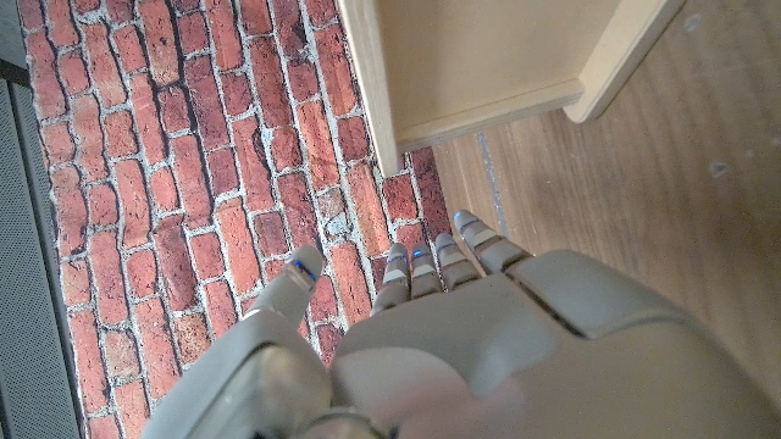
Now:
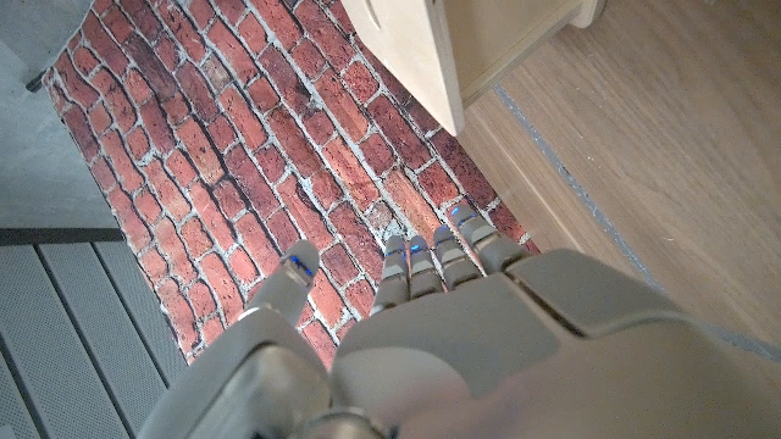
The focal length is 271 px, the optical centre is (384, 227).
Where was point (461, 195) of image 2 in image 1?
[418, 219]
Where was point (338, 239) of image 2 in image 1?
[279, 208]
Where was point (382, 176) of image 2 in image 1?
[349, 163]
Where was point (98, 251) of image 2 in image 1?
[14, 96]
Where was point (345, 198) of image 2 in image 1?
[303, 168]
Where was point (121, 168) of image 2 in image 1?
[54, 13]
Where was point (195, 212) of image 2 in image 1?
[130, 107]
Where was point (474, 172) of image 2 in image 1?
[439, 202]
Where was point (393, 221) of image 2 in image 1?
[342, 214]
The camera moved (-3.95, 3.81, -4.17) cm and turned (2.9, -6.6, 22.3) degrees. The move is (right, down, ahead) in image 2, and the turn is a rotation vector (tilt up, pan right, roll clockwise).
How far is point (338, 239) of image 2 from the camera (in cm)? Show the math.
Same point in image 1: (279, 208)
Lens distortion: small
Corrected for the turn = (279, 208) rotated by (-2.9, 6.6, -22.3) degrees = (316, 256)
Parallax in x = 316 - 338 = -22 px
Pixels from centre = 316 - 384 = -68 px
Depth = (focal length · move right - pixels from centre · move ahead) / parallax = (271 · (-3.95) - (-68) · (-4.17)) / (-22) = (-1070.45 - 283.56) / (-22) = -1354.01 / (-22) = 61.5 cm
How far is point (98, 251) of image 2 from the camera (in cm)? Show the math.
Same point in image 1: (14, 96)
Lens distortion: small, but non-square pixels can throw off triangulation
Depth by eye ≈ 132.7 cm
